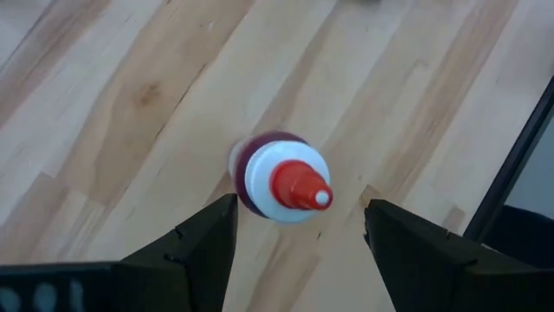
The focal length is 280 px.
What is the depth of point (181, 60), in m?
0.168
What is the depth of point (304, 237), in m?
0.198
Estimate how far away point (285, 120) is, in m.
0.186
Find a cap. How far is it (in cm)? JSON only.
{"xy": [300, 190], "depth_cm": 7.8}
